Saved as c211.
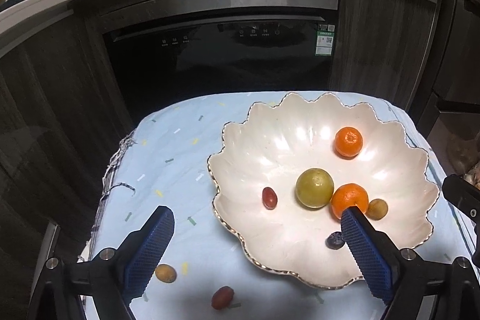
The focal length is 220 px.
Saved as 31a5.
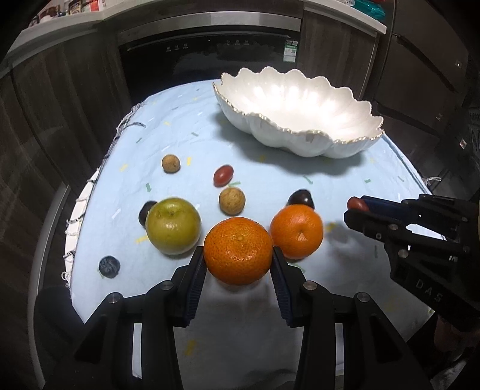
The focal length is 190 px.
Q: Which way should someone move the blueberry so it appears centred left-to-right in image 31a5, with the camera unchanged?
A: right
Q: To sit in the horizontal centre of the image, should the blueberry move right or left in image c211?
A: left
